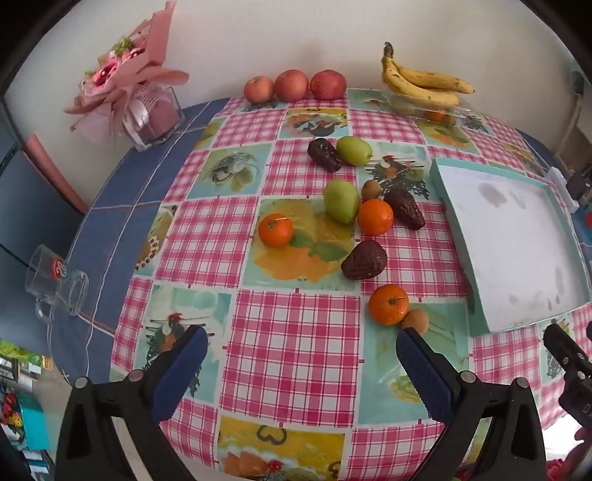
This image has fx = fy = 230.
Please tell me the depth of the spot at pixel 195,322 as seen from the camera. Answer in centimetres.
The depth is 21.1 centimetres.
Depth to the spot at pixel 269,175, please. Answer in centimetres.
About 29.2 centimetres from the camera.
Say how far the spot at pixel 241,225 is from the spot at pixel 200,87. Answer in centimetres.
The distance is about 49.8 centimetres.
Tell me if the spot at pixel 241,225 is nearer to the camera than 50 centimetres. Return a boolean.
true
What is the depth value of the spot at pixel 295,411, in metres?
About 0.162 metres.
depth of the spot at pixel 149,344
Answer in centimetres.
I'd estimate 20.1 centimetres.
